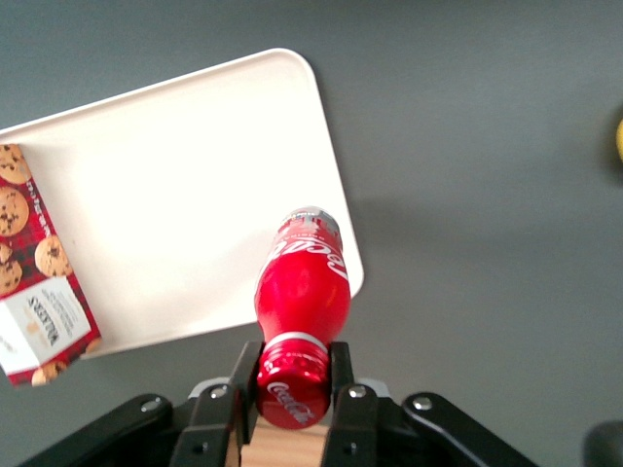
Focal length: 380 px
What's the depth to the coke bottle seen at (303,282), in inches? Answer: 6.3 in
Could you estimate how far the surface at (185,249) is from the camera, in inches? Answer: 16.2 in
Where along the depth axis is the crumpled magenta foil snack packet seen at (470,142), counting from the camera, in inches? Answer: Crumpled magenta foil snack packet not visible
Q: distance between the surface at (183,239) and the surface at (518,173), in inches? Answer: 14.1 in
